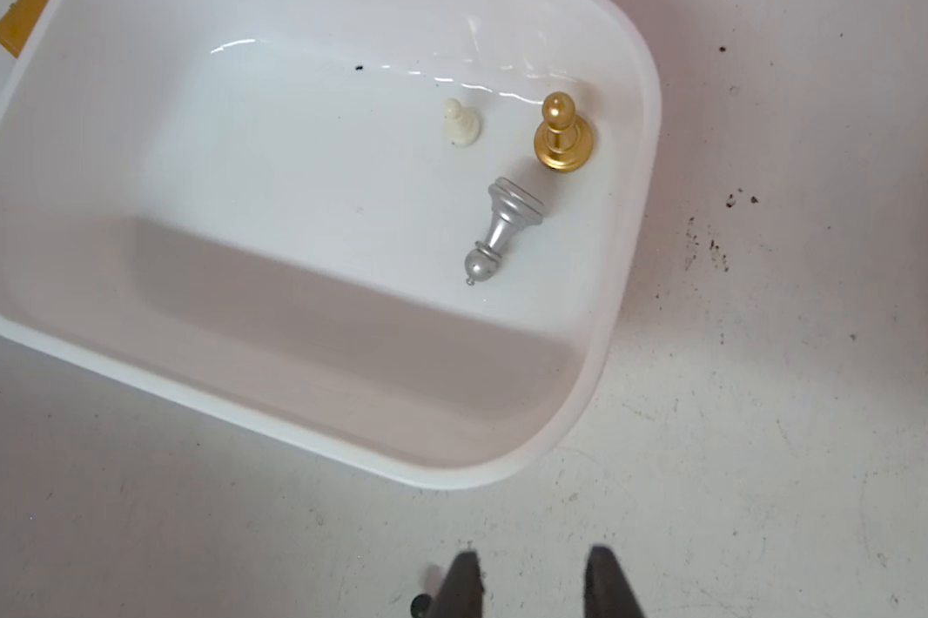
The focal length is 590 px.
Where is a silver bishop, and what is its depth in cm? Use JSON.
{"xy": [500, 233], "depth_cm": 25.2}
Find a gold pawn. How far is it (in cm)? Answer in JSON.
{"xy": [564, 132], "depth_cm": 24.5}
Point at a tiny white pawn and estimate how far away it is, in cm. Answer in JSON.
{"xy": [462, 123], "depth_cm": 26.3}
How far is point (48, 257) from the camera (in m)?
0.244
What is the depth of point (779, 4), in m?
0.269
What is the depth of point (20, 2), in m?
0.308
